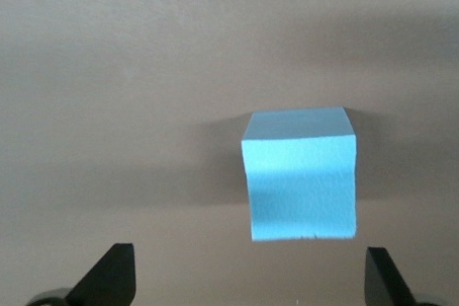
The real-world width of the blue block is close to 5.4 cm.
The blue block lies at roughly 19.3 cm from the camera.
